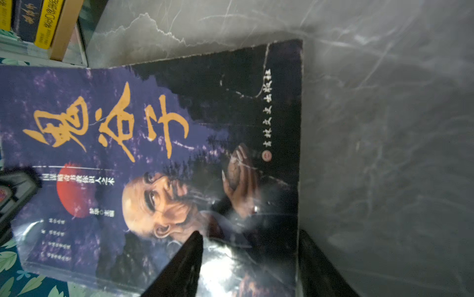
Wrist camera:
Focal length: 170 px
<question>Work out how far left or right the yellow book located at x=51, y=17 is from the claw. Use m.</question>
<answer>Left by 0.209 m</answer>
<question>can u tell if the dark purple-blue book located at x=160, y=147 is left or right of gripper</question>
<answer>Left</answer>
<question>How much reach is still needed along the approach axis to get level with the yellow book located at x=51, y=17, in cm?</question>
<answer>15.9 cm</answer>
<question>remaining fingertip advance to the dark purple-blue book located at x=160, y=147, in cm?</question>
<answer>3.3 cm</answer>
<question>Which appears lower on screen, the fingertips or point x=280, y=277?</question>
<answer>Point x=280, y=277</answer>
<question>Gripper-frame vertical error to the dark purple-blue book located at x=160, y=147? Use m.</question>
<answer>Up by 0.037 m</answer>
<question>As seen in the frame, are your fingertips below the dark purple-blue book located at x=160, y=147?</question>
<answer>Yes</answer>
